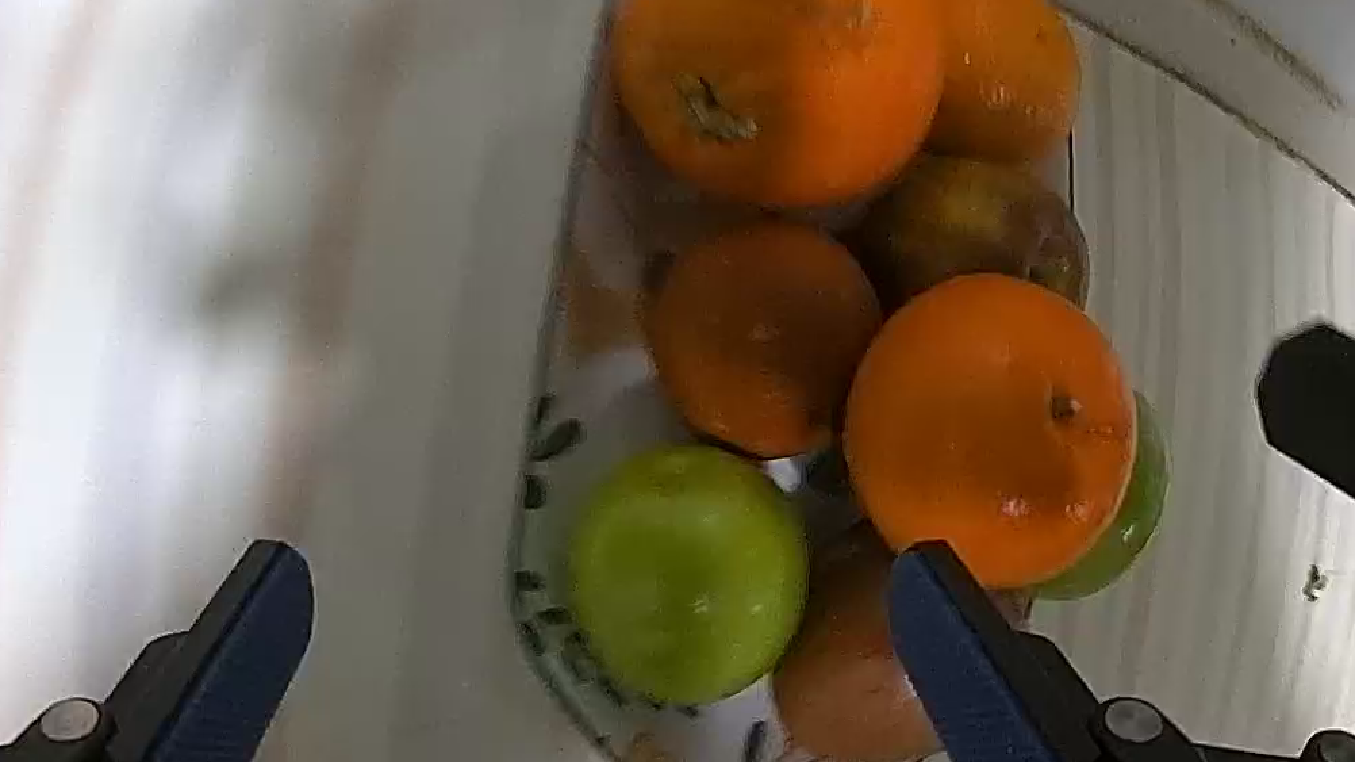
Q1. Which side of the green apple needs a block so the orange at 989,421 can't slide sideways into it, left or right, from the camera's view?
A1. right

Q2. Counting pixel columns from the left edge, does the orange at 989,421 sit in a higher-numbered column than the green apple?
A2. yes

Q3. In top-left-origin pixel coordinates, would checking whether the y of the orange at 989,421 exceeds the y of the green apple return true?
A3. no

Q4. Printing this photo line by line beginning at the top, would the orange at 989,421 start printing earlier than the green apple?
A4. yes

